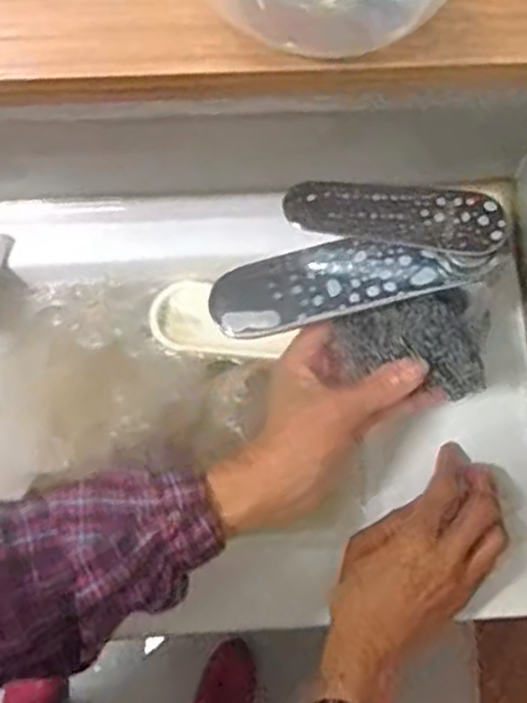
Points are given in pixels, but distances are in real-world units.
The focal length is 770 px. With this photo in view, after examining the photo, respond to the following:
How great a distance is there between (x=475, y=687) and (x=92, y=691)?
1.855 ft

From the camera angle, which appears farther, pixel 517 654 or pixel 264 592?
pixel 517 654

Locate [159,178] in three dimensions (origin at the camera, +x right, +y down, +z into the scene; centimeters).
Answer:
(-7.6, -13.1, 58.4)

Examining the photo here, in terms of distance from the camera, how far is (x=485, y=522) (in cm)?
47.9

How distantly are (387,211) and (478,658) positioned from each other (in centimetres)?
102.5

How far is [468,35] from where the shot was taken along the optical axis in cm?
23.5

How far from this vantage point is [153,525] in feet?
1.331

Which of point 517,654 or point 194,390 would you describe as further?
point 517,654

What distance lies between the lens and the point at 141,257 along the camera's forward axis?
0.605 metres

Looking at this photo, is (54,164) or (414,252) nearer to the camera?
(414,252)

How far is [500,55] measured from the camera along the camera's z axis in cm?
23.3

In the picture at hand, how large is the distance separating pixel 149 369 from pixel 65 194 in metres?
0.146

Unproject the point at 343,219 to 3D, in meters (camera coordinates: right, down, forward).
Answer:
(0.042, -0.070, 0.397)

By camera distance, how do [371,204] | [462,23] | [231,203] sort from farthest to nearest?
[231,203], [371,204], [462,23]

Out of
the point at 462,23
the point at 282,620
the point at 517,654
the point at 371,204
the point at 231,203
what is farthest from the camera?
the point at 517,654

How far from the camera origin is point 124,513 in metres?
0.405

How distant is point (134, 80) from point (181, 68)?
16 millimetres

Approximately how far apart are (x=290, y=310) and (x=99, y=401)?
23.4 cm

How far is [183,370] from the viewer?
0.597 m

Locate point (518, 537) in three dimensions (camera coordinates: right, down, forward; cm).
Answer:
(16.4, 11.8, 48.6)

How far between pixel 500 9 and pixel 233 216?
36.7 cm

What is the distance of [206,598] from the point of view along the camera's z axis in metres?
0.518

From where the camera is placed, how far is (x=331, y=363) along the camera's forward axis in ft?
1.510
